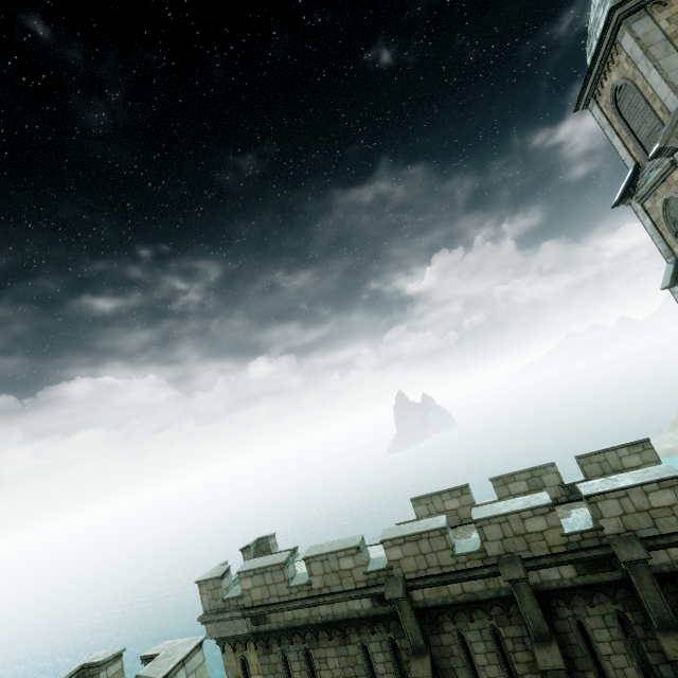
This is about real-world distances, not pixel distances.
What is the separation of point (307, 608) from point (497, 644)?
5.95 metres

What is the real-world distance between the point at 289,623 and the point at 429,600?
16.9 ft

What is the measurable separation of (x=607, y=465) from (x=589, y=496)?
370 cm

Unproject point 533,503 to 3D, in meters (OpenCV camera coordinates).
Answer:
(5.48, 4.65, 9.56)

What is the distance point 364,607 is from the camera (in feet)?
35.8

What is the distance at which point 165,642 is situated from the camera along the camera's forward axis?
8188 mm

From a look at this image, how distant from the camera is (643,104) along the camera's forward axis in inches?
589

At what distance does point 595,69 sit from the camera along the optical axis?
16391 mm

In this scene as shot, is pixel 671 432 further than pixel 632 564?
Yes

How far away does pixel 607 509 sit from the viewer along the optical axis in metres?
8.86

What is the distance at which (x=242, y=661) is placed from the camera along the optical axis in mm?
12672

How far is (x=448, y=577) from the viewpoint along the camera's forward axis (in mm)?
9977

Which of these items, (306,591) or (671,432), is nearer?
(306,591)

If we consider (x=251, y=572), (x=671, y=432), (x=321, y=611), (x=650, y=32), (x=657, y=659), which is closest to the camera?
(x=657, y=659)

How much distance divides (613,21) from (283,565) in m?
25.4

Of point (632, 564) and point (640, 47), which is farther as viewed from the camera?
point (640, 47)

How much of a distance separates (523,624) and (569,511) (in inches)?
152

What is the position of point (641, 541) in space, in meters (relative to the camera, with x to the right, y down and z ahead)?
(7.50, 5.03, 8.41)

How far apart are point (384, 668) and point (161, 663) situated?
23.7ft

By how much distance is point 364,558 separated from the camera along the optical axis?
11.2 meters

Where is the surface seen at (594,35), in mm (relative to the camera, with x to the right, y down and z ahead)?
(12794, -15178, 16953)

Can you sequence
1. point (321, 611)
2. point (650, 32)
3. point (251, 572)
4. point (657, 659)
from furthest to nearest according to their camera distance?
point (650, 32)
point (251, 572)
point (321, 611)
point (657, 659)

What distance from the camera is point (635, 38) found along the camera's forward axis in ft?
45.3
